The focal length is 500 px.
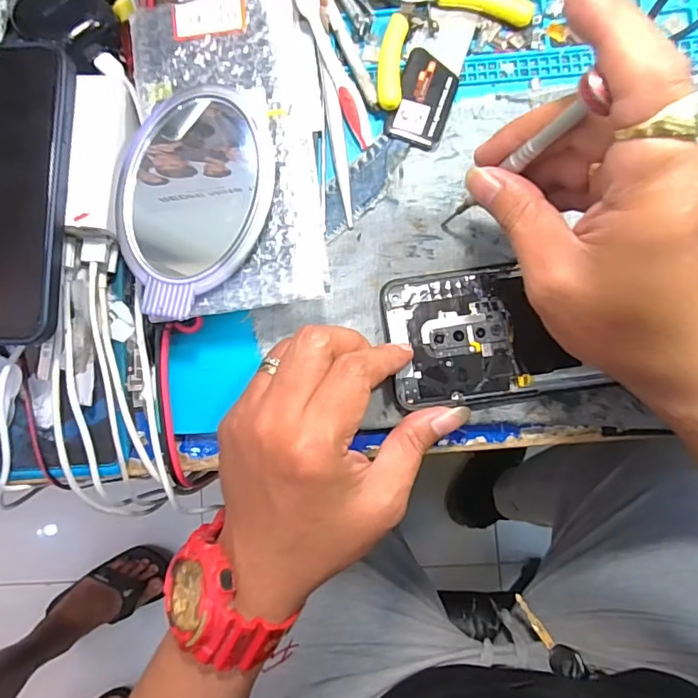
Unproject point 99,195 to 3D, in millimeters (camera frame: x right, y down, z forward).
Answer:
(-136, -84, 268)

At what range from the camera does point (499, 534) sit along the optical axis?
3.443 ft

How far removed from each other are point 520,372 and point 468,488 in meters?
0.766

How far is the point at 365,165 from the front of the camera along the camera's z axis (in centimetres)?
29.0

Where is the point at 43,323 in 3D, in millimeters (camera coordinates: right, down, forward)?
(-154, -13, 250)

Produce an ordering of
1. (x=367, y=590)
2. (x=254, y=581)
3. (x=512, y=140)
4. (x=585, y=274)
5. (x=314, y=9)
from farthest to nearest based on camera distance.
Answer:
(x=367, y=590), (x=314, y=9), (x=254, y=581), (x=512, y=140), (x=585, y=274)

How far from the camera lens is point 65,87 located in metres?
0.259

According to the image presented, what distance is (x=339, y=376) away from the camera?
0.753 ft

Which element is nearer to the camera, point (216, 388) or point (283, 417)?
point (283, 417)

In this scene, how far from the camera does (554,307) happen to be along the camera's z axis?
0.203 m

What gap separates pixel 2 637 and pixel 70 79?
1.360m

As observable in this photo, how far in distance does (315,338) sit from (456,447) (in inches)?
4.23

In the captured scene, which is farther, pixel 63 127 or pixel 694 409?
pixel 63 127

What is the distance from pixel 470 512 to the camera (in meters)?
0.957

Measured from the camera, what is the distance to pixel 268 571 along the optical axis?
0.793 feet

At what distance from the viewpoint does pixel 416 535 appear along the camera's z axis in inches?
41.41

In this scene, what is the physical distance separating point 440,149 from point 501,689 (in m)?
0.392

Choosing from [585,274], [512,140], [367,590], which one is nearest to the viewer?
[585,274]

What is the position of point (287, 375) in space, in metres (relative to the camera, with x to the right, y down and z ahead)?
(-0.029, 0.012, 0.236)

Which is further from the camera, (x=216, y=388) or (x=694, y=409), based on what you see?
(x=216, y=388)

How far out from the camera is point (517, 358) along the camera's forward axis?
267mm

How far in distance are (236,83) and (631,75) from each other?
0.194 meters
